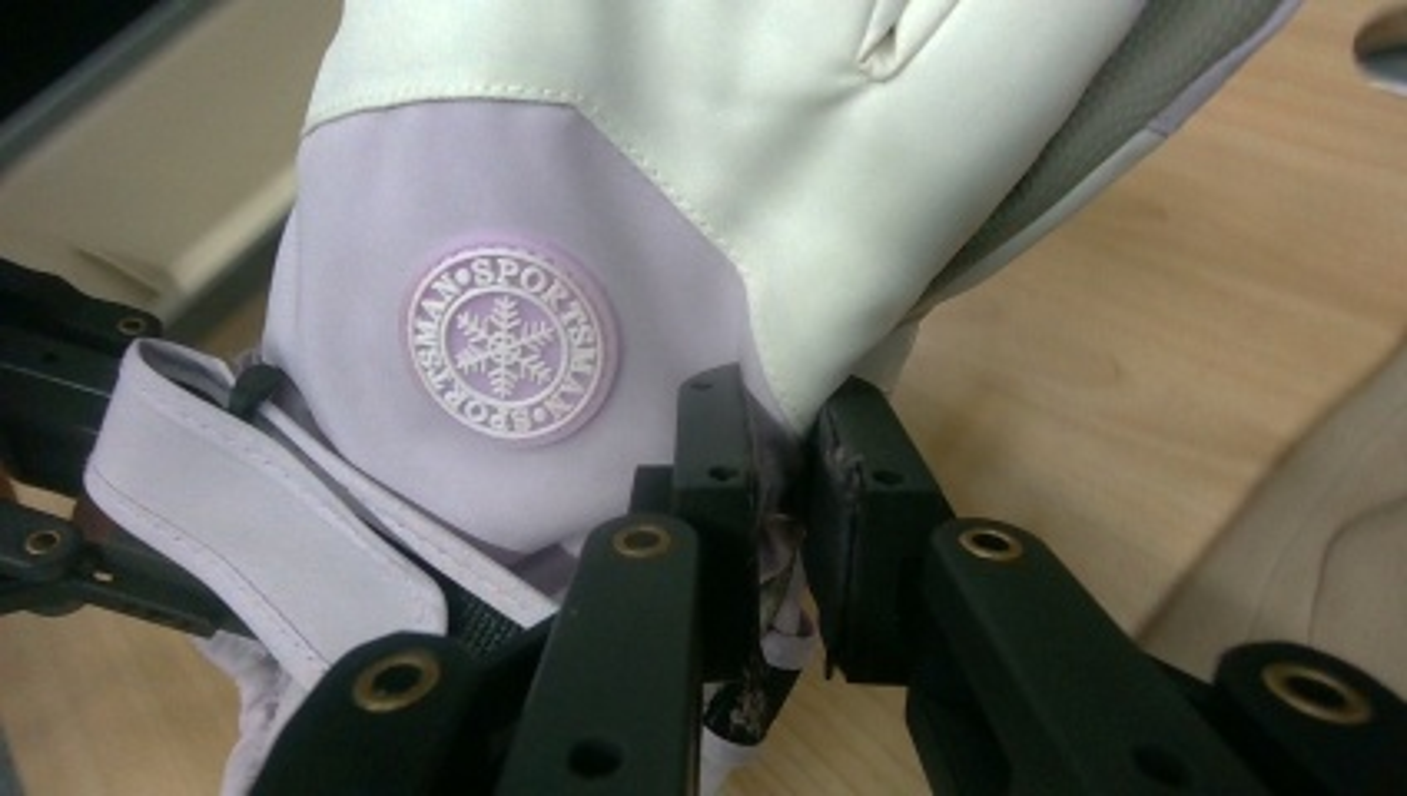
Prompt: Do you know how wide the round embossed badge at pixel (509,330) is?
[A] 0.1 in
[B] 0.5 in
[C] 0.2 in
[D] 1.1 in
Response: [D] 1.1 in

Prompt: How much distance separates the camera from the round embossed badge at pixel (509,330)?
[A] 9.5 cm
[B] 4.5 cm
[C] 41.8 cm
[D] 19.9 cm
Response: [A] 9.5 cm

